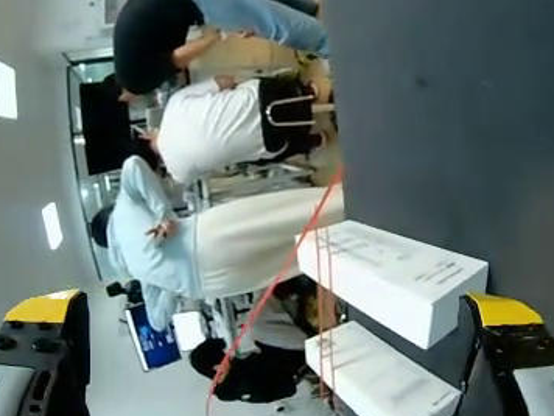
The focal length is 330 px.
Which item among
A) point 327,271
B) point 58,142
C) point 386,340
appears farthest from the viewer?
point 58,142

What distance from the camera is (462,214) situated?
0.35 m

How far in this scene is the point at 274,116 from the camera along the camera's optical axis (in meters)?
1.30

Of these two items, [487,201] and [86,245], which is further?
[86,245]

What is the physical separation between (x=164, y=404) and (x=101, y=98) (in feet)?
9.38

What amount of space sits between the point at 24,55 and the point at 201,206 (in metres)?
3.33

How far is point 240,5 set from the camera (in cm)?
121.0

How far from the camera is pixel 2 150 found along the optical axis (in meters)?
2.45

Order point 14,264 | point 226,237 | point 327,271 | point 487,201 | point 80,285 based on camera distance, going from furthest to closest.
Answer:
point 80,285 → point 14,264 → point 226,237 → point 327,271 → point 487,201

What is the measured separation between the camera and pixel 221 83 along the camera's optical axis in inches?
56.25

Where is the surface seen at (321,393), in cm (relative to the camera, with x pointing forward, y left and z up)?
(258.0, -38.7, -166.8)

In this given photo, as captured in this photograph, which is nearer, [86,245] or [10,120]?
[10,120]

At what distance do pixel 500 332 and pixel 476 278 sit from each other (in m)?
0.30

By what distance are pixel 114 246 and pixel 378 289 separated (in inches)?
38.83

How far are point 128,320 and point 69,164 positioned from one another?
13.201 feet

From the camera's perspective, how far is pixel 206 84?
141.6cm

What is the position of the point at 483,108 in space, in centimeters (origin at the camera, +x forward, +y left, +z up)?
(28.9, -22.2, 9.8)

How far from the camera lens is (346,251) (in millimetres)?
436

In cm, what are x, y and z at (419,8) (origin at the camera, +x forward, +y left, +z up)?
(32.1, -17.9, 23.8)

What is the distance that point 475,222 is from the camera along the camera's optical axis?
1.095 feet

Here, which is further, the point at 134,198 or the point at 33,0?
the point at 33,0

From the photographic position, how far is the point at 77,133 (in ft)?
16.23

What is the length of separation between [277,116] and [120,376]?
11.390 ft
